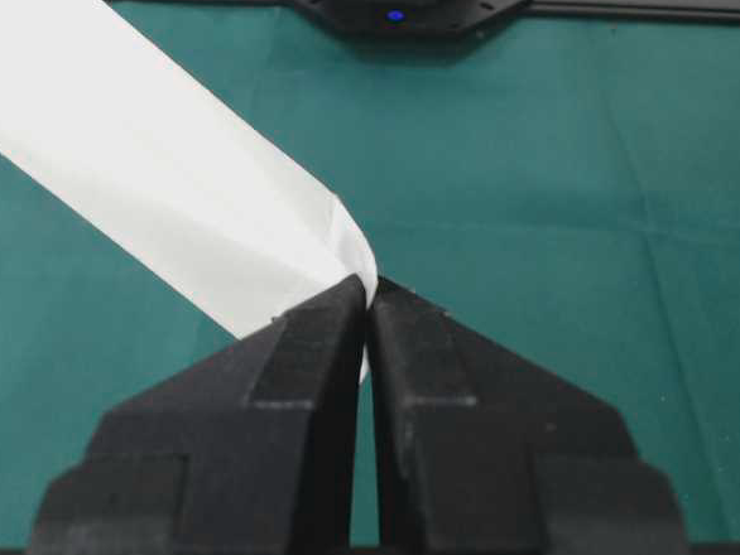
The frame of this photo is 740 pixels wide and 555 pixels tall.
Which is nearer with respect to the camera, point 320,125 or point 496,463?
point 496,463

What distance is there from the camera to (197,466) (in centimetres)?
8.0

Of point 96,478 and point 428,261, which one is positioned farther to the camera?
point 428,261

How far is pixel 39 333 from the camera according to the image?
1.057 ft

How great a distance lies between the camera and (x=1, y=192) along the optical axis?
0.379 meters

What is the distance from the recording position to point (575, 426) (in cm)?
8.5

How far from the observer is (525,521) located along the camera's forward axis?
0.254ft

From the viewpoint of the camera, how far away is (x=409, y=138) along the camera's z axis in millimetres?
391

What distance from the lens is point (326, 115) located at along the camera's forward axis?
0.400 m

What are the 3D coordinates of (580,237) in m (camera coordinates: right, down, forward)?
(0.090, -0.017, 0.350)

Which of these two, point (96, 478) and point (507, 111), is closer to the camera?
point (96, 478)

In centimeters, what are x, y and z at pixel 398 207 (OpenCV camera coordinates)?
(1.2, -3.1, 35.9)

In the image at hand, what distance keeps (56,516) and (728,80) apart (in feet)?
1.448

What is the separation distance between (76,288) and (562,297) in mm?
198

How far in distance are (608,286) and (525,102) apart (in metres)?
0.126

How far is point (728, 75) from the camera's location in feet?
1.448

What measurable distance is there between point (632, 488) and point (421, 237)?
270mm

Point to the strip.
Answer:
(137, 157)
